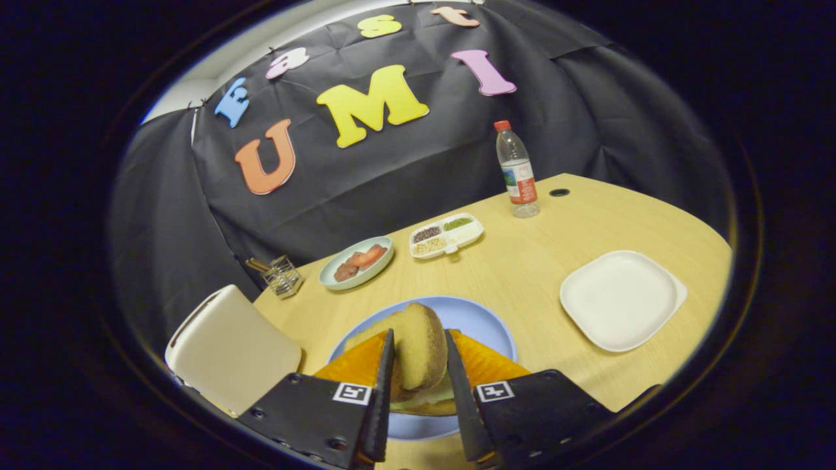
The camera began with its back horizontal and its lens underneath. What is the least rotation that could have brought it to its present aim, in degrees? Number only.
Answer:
69
